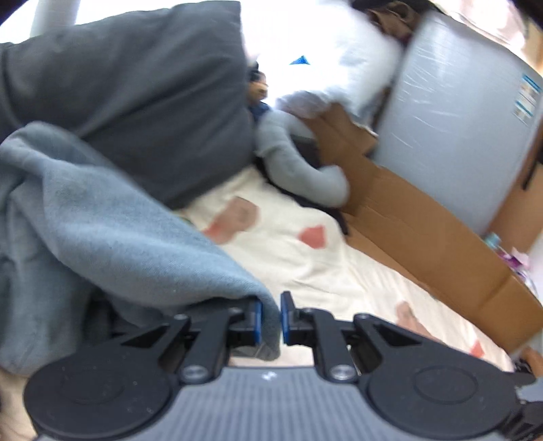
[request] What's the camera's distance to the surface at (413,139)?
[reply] Somewhere near 54.4 centimeters.
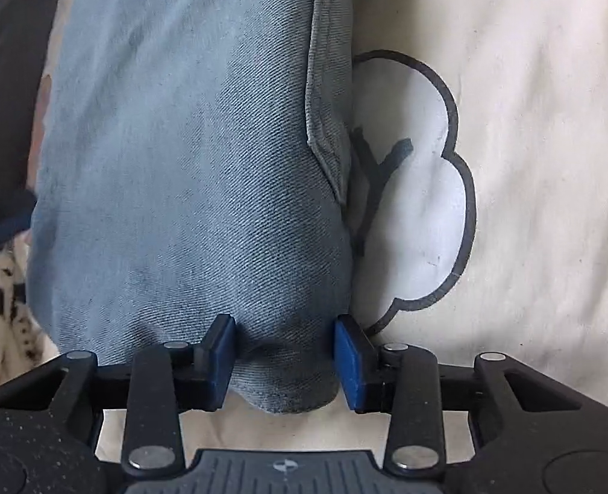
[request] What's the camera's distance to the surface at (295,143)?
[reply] Somewhere near 12.0 centimeters.
